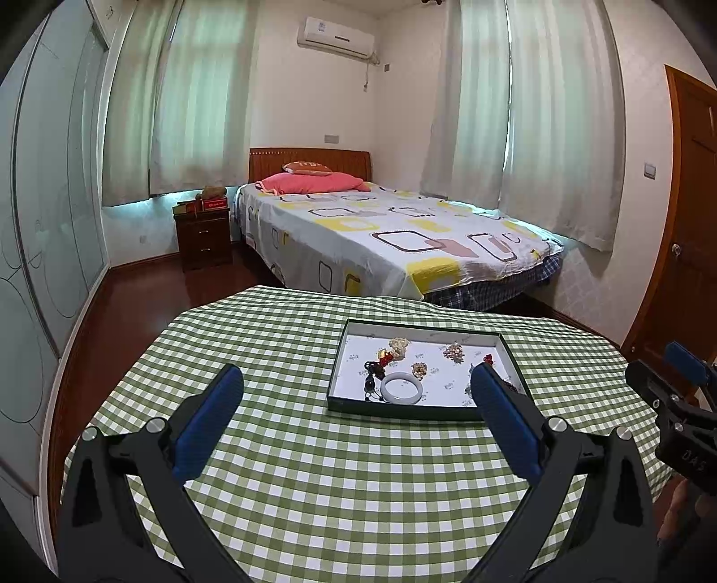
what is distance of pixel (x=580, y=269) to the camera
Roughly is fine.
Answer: Its depth is about 138 centimetres.
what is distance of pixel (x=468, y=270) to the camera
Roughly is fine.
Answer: Its depth is about 87 centimetres.
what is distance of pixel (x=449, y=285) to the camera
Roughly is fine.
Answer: Its depth is about 82 centimetres.
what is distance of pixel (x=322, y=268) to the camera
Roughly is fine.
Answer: Its depth is about 107 centimetres.
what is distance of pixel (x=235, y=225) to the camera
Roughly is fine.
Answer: Its depth is about 230 centimetres.
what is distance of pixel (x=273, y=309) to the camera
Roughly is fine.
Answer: Its depth is about 62 centimetres.
